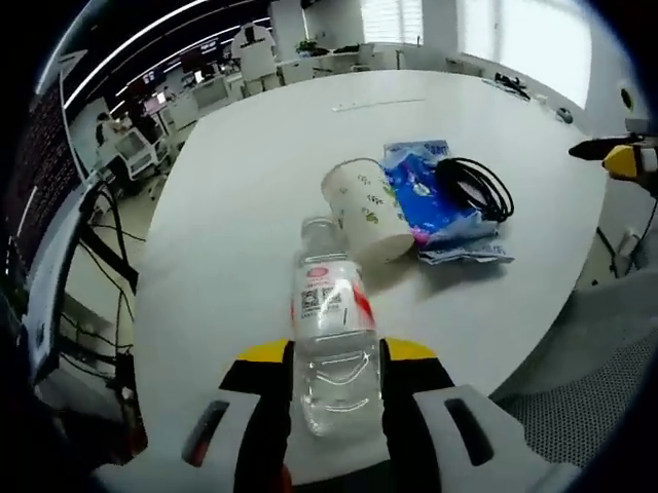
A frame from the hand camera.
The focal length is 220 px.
(1) how wide the paper cup is? Measure in mm. Just the number.
Solution: 52
(2) Give the depth of the paper cup relative to the camera. Measure in mm. Just the number.
Solution: 175
(3) Estimate the actual length of the paper cup. Measure in mm. Just the number.
Solution: 96
